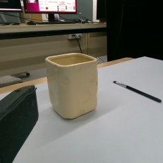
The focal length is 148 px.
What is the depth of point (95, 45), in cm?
187.9
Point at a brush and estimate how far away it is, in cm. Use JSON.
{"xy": [138, 92], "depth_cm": 38.0}
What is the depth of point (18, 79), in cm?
182.8
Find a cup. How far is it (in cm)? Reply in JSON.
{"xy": [71, 84], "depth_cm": 24.6}
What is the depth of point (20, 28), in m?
1.262
